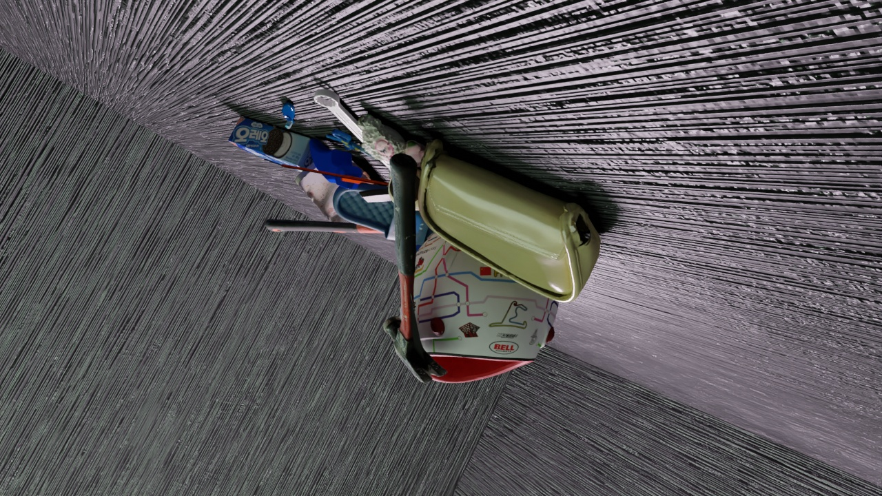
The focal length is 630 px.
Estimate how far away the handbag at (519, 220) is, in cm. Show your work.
Edges: (419, 184), (595, 264)
True size across the line of sight ≈ 23.3 cm
Apparent size = √((595 - 419)² + (264 - 184)²) = 193 px
Depth = focal length · true size / apparent size = 630 · 23.3 / 193 = 76.1 cm
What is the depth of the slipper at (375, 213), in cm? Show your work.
Edges: (333, 197), (430, 234)
True size across the line of sight ≈ 17.2 cm
Apparent size = √((430 - 333)² + (234 - 197)²) = 104 px
Depth = focal length · true size / apparent size = 630 · 17.2 / 104 = 104.2 cm
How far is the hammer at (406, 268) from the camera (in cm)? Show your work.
Edges: (392, 156), (423, 382)
True size across the line of sight ≈ 28.8 cm
Apparent size = √((423 - 392)² + (382 - 156)²) = 228 px
Depth = focal length · true size / apparent size = 630 · 28.8 / 228 = 79.6 cm
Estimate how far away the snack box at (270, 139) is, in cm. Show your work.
Edges: (231, 133), (311, 160)
True size across the line of sight ≈ 15.7 cm
Apparent size = √((311 - 231)² + (160 - 133)²) = 84 px
Depth = focal length · true size / apparent size = 630 · 15.7 / 84 = 117.8 cm
